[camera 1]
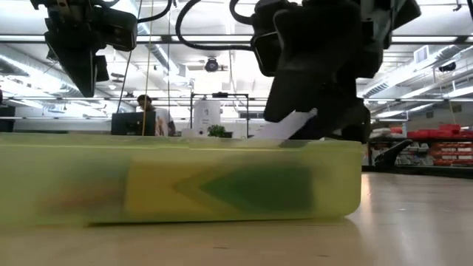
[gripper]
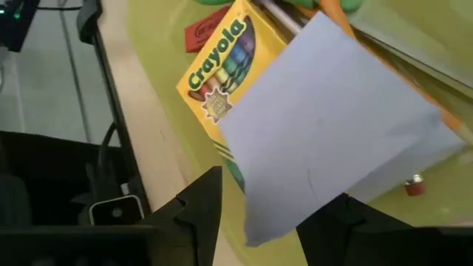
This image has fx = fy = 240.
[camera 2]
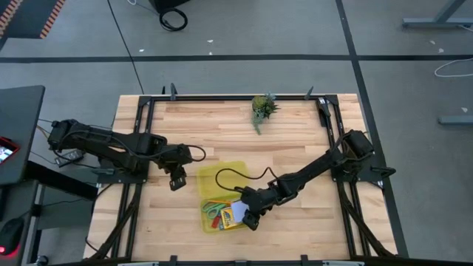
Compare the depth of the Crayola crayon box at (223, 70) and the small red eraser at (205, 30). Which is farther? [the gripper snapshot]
small red eraser
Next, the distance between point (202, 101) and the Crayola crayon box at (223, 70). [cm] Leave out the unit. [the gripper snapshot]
2.3
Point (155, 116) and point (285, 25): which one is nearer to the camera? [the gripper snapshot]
point (285, 25)
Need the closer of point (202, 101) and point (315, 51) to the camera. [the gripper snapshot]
point (315, 51)
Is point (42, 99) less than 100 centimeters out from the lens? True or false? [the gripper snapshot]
false
